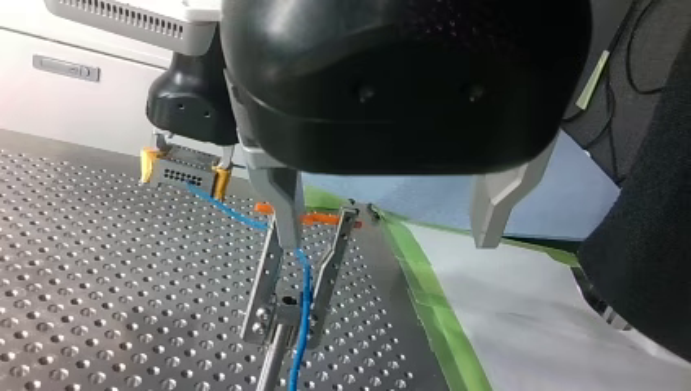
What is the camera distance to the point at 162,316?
0.357 metres

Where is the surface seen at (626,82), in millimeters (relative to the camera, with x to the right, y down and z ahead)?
(546, -255, 985)

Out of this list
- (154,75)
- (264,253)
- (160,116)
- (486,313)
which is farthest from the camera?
(154,75)

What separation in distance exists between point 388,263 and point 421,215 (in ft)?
0.675

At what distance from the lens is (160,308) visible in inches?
14.38

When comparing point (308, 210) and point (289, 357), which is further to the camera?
point (308, 210)

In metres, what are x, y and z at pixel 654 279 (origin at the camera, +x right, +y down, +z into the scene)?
(0.381, 0.086, 0.624)

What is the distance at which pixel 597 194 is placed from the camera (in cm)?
89.4

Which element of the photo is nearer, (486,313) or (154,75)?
(486,313)

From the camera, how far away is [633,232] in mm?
673

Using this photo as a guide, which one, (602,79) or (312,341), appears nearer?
(312,341)

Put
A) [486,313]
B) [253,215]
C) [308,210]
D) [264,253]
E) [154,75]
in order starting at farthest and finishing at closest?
[154,75], [308,210], [253,215], [486,313], [264,253]

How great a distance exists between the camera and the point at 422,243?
63.1 cm

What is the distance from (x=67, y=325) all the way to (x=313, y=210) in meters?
0.322

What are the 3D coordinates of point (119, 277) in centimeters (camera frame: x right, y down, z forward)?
(-18.1, 5.2, 38.9)

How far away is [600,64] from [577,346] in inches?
29.57

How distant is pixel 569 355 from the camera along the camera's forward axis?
498 millimetres

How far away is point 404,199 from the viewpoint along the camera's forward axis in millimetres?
745

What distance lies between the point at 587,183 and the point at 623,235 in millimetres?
254

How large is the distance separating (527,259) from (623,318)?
140 mm

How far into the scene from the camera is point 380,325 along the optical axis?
1.401ft

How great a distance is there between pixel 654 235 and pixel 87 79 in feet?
3.315

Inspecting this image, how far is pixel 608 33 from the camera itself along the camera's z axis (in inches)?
40.41
